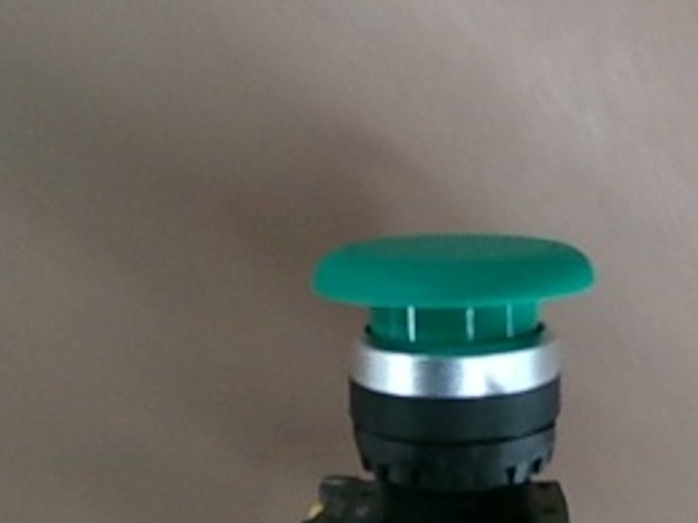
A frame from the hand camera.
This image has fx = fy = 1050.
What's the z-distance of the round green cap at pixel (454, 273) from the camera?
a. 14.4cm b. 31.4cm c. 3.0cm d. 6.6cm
a
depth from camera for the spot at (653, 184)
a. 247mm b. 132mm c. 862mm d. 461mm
a
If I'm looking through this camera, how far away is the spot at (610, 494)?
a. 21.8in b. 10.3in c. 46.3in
b
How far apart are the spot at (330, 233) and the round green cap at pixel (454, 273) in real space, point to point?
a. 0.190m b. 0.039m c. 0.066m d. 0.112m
d
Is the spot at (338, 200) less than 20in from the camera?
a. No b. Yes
b
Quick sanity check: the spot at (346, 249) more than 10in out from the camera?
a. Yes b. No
b
